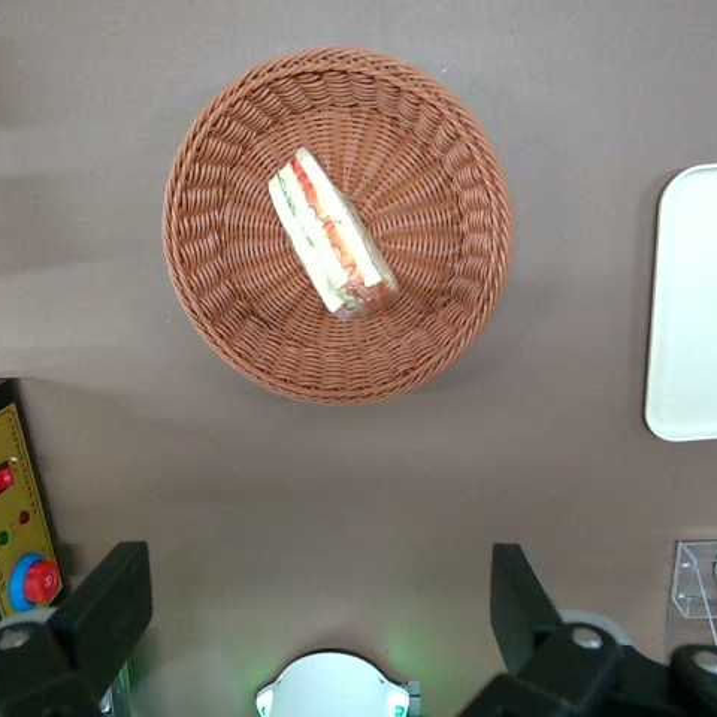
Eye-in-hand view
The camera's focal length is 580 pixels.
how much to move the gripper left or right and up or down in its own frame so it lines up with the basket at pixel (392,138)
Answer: right 3.4 centimetres and up 18.9 centimetres
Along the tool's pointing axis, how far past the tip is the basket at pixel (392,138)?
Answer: 36.7 centimetres
